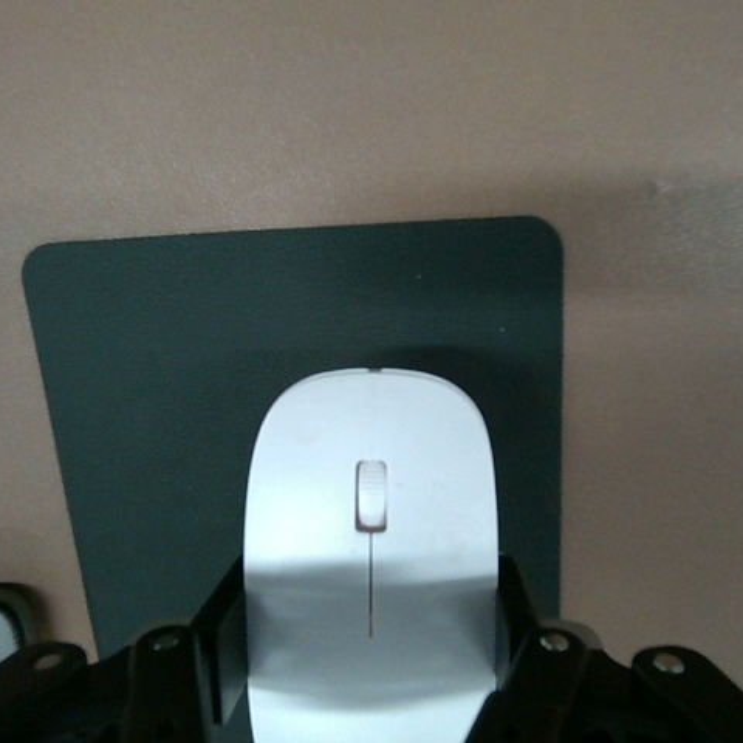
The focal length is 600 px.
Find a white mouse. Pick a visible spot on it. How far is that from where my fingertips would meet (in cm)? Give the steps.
Where the fingertips would meet: pixel (375, 605), depth ≈ 16.4 cm
White mouse: pixel (372, 517), depth ≈ 13.0 cm
Forward = object depth − fingertip depth = 13.0 − 16.4 = -3.4 cm
Right of the fingertips ≈ 0.1 cm
Down from the fingertips ≈ -3.2 cm
Total distance = √(forward² + right² + down²) = √((-3.4)² + 0.1² + (-3.2)²) = 4.7 cm
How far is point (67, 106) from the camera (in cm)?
17.3
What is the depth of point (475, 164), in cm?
17.5
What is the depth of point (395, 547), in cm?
13.0
